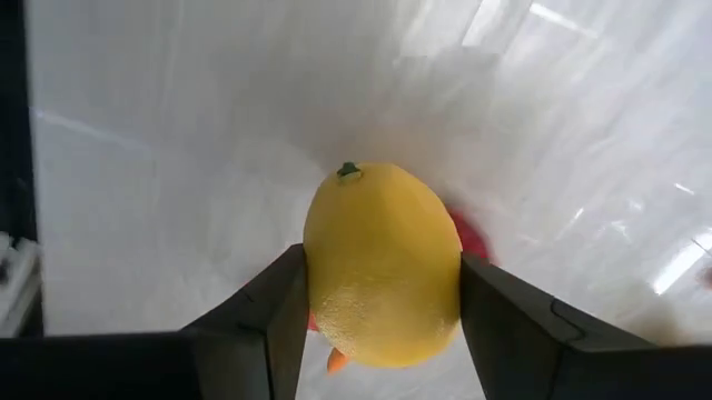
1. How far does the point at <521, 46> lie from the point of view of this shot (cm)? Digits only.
12.2
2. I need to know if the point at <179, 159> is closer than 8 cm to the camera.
no
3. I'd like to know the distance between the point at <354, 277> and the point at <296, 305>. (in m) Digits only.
0.016
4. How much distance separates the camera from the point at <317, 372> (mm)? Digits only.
202
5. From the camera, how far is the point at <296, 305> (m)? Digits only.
0.079
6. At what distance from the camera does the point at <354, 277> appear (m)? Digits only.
0.088
